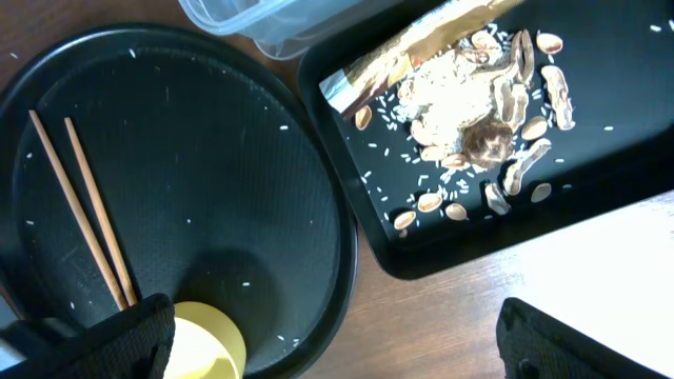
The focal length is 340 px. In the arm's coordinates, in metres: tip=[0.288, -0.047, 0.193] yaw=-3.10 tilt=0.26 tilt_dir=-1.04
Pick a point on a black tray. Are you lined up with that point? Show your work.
Black tray: pixel (614, 59)
Spot straight below the gripper: (364, 185)
Error right in the picture ≈ 0.175 m
Error up in the picture ≈ 0.098 m
Picture right, in the arm's axes = (cos(yaw), sin(yaw)) = (cos(-3.10), sin(-3.10)) = (-0.999, -0.042)
Picture up, in the arm's axes = (-sin(yaw), cos(yaw)) = (0.042, -0.999)
Move = error right * picture right + error up * picture up = 0.175 * (-0.999, -0.042) + 0.098 * (0.042, -0.999) = (-0.171, -0.105) m
New position = tip + move = (0.288, -0.047) + (-0.171, -0.105) = (0.117, -0.152) m
Length of the move = sqrt((-0.171)^2 + (-0.105)^2) = 0.201 m
Lined up (within 0.02 m)? 0.201 >= 0.02, so no
